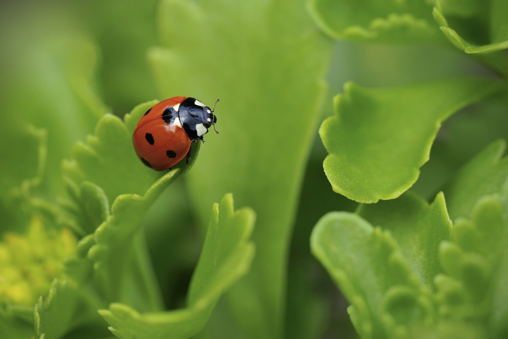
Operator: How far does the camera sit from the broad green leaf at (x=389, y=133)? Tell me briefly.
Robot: Looks like 5.6 cm.
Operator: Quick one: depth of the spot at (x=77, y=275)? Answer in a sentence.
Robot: The spot at (x=77, y=275) sits about 5.5 cm away.
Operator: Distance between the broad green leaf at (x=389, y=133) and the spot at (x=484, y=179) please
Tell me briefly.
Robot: About 0.8 cm.
